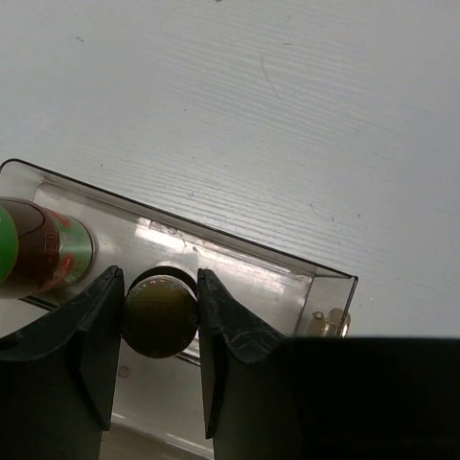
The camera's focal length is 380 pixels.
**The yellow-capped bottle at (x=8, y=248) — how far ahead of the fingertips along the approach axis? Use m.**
0.010 metres.

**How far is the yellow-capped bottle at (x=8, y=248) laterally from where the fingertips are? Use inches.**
2.5 inches left.

